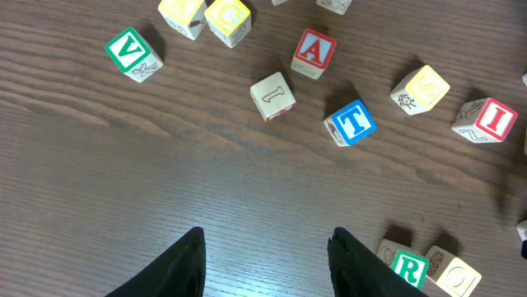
Prompt: Suppose I rotate this shot 90° clockwise to make it portrait. Will the wooden cube located at (x=272, y=94) sit higher or lower in the frame than the block located at (x=134, y=57)? Return JSON.
Response: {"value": "lower"}

Prompt: On a slide of this picture viewed from its printed side, which way from the block located at (x=134, y=57) is the wooden cube located at (x=272, y=94), right or left? Return JSON.
Response: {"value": "right"}

